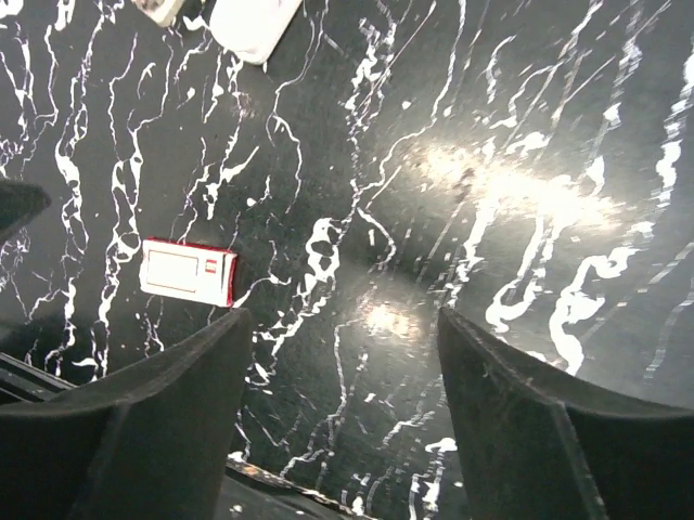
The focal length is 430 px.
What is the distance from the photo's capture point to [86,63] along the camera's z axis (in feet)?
1.051

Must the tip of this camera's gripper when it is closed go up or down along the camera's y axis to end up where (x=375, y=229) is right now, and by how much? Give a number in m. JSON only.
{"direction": "up", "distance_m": 0.044}

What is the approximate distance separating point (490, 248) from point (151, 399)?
23.9cm

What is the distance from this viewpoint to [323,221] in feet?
0.972

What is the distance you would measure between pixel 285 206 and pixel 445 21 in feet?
0.518

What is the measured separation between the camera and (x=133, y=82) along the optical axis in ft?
1.030

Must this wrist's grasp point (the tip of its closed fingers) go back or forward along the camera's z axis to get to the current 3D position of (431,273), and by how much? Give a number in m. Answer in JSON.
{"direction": "forward", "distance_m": 0.136}

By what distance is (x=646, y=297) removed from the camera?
0.259 m

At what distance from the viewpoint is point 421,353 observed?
29.3 cm

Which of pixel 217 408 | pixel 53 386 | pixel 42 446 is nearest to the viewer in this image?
pixel 42 446

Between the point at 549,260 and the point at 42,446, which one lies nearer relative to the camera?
the point at 42,446

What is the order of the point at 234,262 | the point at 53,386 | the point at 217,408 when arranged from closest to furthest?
the point at 217,408 < the point at 234,262 < the point at 53,386

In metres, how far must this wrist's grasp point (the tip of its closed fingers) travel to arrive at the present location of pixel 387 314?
0.149

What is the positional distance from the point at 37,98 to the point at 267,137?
19.7 cm

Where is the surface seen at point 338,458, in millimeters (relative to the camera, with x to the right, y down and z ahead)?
(-6, 145, 315)

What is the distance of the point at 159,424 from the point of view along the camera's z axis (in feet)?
0.261

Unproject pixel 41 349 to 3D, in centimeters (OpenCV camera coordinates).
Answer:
(-26.2, 7.3, 36.0)

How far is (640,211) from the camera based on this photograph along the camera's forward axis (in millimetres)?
255

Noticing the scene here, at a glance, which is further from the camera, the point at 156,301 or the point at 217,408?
the point at 156,301

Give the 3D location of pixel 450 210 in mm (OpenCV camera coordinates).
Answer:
(67, -35, 278)

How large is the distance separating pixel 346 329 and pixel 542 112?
0.190 m

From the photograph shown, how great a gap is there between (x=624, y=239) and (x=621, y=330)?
0.188 ft

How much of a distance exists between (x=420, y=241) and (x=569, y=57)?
0.142 m

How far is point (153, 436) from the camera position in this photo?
3.02 inches

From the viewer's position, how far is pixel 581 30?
9.86 inches

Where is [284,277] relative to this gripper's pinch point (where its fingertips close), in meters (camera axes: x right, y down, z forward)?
(-0.044, -0.010, 0.158)
